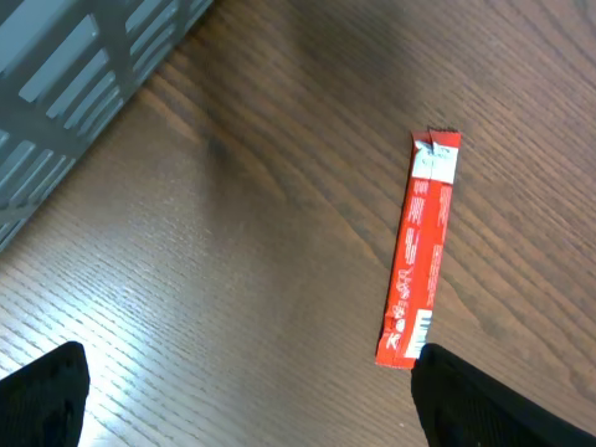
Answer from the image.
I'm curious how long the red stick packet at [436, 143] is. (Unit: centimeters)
15.8 centimeters
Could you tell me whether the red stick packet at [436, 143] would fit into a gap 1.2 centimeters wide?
no
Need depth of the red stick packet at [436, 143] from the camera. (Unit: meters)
0.263 meters
